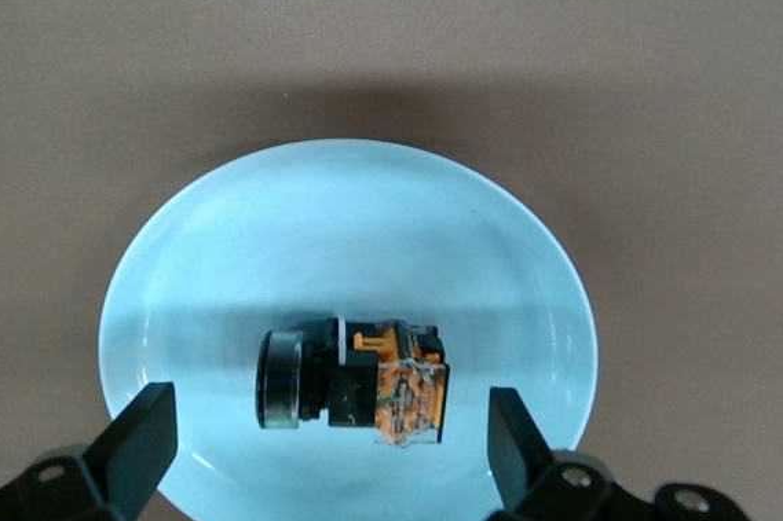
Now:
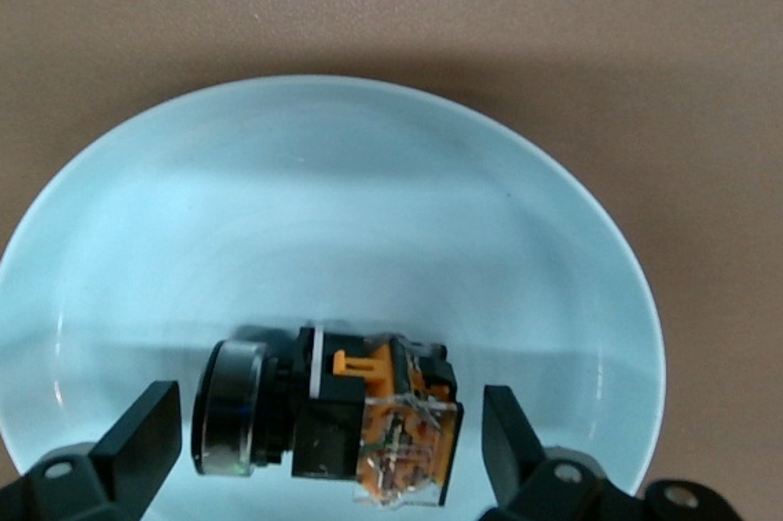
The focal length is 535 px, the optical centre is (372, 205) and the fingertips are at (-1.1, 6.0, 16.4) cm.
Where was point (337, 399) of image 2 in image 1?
[358, 365]
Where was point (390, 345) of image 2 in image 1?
[394, 328]
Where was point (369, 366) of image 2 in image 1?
[380, 343]
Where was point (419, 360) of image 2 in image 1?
[416, 337]
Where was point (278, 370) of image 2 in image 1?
[314, 350]
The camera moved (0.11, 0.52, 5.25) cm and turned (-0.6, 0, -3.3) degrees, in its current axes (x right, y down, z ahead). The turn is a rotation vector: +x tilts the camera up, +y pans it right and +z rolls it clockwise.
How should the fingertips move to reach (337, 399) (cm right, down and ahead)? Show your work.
In image 1: (358, 365)
Lens distortion: small
With the camera's turn undone = (358, 365) rotated by (0.6, 0, 3.3) degrees = (349, 358)
Shift in y = 358 - 399 = -41 px
Pixels from centre = 358 - 205 = 153 px
Depth = (focal length * move down - pixels from centre * move ahead) / shift = (535 * 0.52 - 153 * 5.25) / (-41) = (278.2 - 803.25) / (-41) = -525.05 / (-41) = 12.8 cm
Right of the camera = (x - centre x) * depth / focal length = (337 - 372) * 12.8 / 535 = -0.8 cm
Down from the camera = (y - centre y) * depth / focal length = (399 - 205) * 12.8 / 535 = 4.6 cm
From the fingertips = (right, down, depth) - fingertips = (-0.8, 4.6, 12.8) - (-1.1, 6.0, 16.4) = (0.3, -1.4, -3.6) cm
Is that point where the fingertips would close? maybe
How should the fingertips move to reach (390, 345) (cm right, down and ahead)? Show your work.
In image 1: (394, 328)
Lens distortion: small
With the camera's turn undone = (394, 328) rotated by (0.6, 0, 3.3) degrees = (387, 323)
Shift in y = 323 - 345 = -22 px
Pixels from centre = 323 - 205 = 118 px
Depth = (focal length * move down - pixels from centre * move ahead) / shift = (535 * 0.52 - 118 * 5.25) / (-22) = (278.2 - 619.5) / (-22) = -341.3 / (-22) = 15.5 cm
Right of the camera = (x - centre x) * depth / focal length = (390 - 372) * 15.5 / 535 = 0.5 cm
Down from the camera = (y - centre y) * depth / focal length = (345 - 205) * 15.5 / 535 = 4.1 cm
From the fingertips = (right, down, depth) - fingertips = (0.5, 4.1, 15.5) - (-1.1, 6.0, 16.4) = (1.6, -1.9, -0.9) cm
Is that point where the fingertips would close? no
